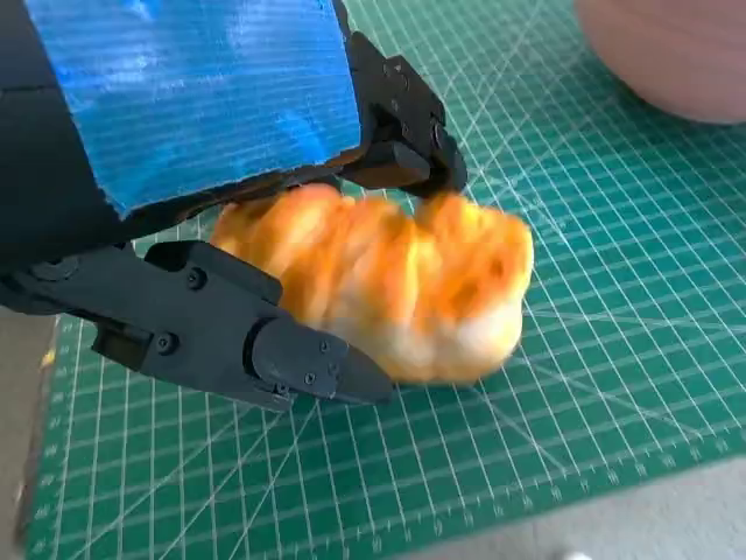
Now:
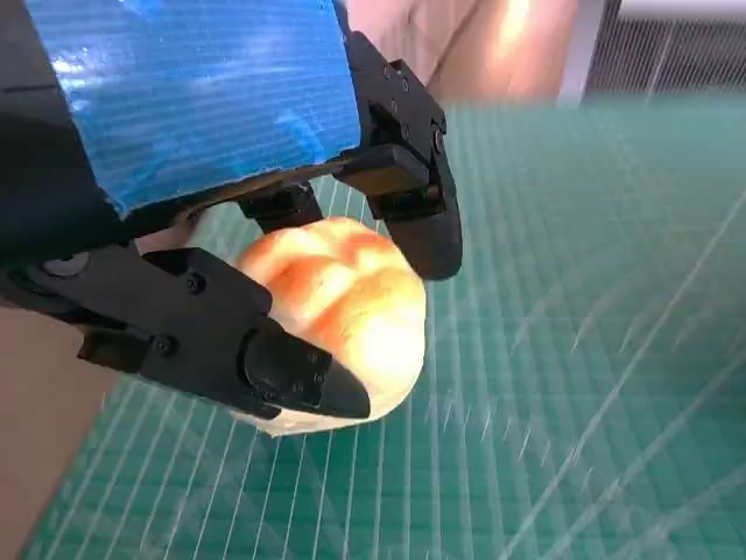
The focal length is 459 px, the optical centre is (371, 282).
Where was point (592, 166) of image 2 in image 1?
out of view
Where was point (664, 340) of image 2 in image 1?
[512, 76]
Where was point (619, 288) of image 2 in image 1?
[477, 50]
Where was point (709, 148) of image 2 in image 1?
out of view
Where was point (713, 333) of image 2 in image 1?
[544, 66]
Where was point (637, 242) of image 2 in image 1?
[486, 17]
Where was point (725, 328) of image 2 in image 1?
[551, 62]
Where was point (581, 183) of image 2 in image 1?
out of view
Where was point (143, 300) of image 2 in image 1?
on the gripper
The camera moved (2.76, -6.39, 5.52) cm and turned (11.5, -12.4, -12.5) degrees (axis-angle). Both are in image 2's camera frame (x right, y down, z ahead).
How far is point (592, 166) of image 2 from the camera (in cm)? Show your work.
Match in image 1: out of view, so can't triangulate
Depth ≈ 28.9 cm
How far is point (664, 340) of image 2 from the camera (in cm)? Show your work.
Match in image 1: (512, 76)
Lens distortion: small
With the camera's turn undone = (512, 76) rotated by (-11.5, 12.4, 12.5) degrees = (651, 210)
Shift in y = 210 - 340 = -130 px
Pixels from centre = 210 - 282 = -72 px
Depth = (focal length * move down - pixels from centre * move ahead) / shift = (459 * (-6.39) - (-72) * 5.52) / (-130) = (-2933.01 - (-397.44)) / (-130) = -2535.57 / (-130) = 19.5 cm
